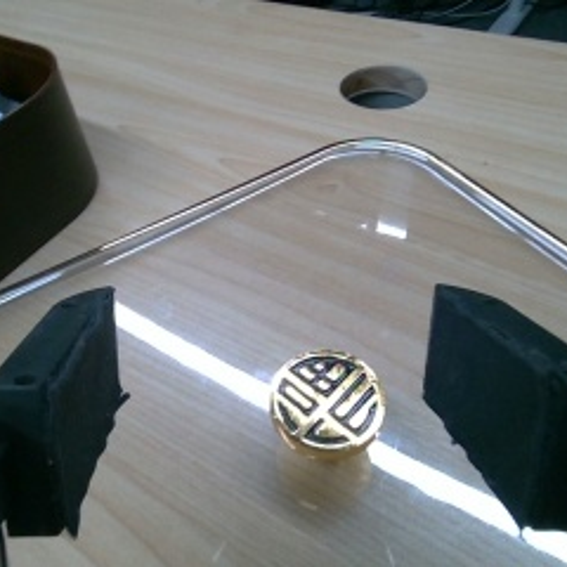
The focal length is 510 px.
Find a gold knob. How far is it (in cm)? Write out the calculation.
Pixel: (327, 398)
Endpoints: (272, 403), (383, 403)
Size in the image = 383 - 272 = 111 px
Physical size ≈ 3.1 cm
Distance from the camera = focal length · physical size / size in the image = 510 · 3.1 / 111 = 14.2 cm
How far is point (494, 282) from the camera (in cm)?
20.4
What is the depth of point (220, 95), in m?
0.320
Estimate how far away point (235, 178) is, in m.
0.266
